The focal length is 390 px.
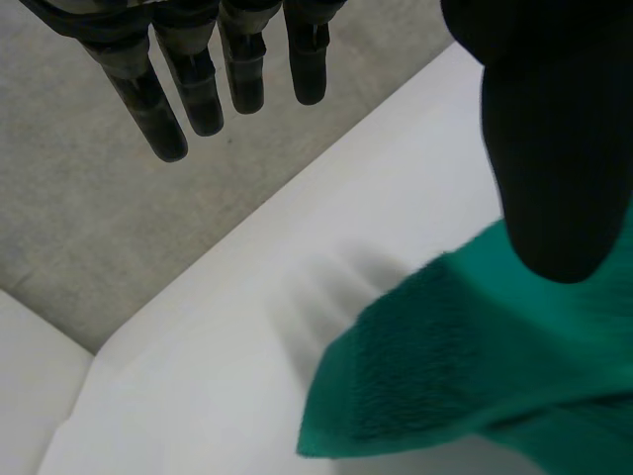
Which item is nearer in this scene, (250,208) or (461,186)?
(461,186)

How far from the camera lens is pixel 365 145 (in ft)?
1.620

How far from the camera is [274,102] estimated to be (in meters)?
0.558

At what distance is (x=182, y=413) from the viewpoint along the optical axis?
0.282 metres

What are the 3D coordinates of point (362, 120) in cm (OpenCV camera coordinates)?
(6.9, -18.6, 59.9)

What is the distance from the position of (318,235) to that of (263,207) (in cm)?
22.6

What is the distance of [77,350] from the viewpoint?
0.537 metres

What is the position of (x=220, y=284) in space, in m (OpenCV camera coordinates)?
(-0.110, 0.049, 0.437)

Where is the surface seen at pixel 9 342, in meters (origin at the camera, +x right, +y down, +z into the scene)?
(-0.360, 0.119, 0.450)

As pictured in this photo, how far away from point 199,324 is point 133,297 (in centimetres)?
24.1

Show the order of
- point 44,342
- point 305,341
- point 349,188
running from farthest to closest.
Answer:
point 44,342, point 349,188, point 305,341

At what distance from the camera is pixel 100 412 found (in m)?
0.379

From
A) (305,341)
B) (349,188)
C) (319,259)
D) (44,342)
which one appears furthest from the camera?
(44,342)

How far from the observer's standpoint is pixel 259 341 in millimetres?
290

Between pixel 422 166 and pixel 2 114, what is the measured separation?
1.631 ft

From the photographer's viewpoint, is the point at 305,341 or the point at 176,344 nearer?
the point at 305,341

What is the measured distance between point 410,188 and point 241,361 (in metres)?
0.193

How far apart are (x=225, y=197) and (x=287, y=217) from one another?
14.8 cm

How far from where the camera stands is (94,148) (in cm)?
50.5

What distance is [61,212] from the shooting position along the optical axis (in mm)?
513

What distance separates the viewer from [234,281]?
1.366ft

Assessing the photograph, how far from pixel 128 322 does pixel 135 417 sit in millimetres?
278

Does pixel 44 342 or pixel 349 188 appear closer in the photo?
pixel 349 188
